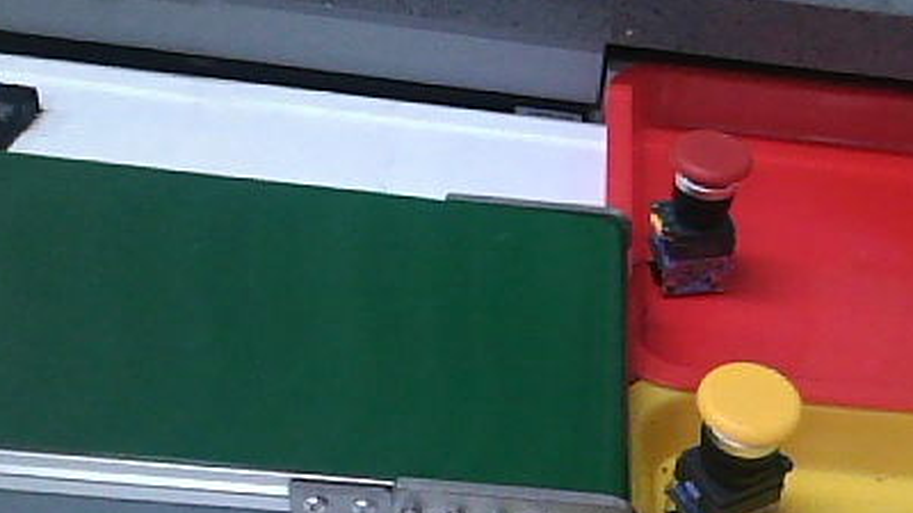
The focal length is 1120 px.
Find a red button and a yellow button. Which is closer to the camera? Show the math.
Red button: pixel (715, 160), depth ≈ 50.2 cm
Yellow button: pixel (749, 404), depth ≈ 39.6 cm
Comparison: 39.6 < 50.2
Closer to the camera: yellow button
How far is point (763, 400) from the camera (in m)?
0.398
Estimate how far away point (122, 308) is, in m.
0.405
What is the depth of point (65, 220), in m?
0.434
